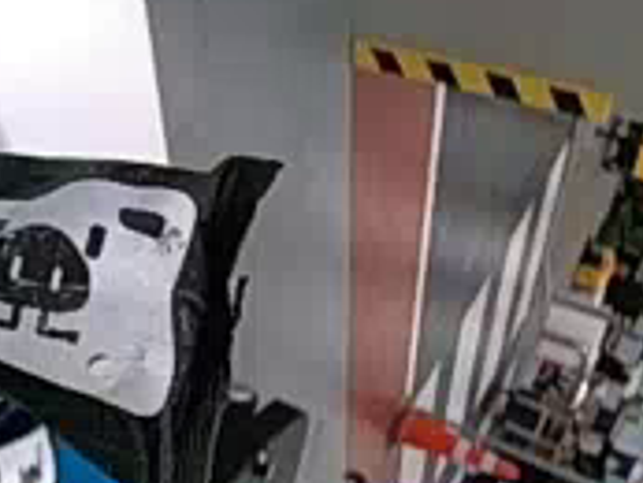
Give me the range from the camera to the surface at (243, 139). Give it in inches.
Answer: 90.2 inches.
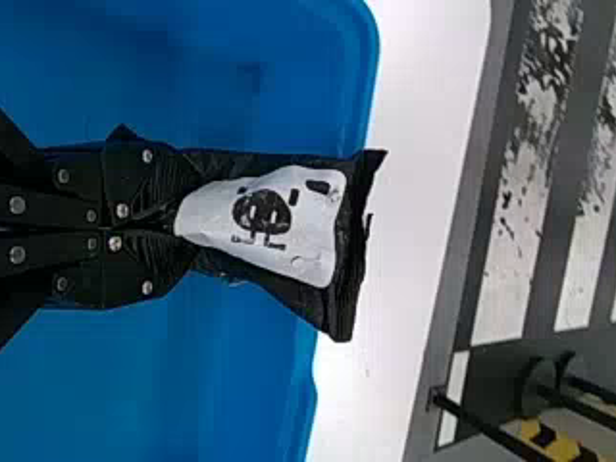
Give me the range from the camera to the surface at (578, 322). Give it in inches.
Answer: 89.9 inches.
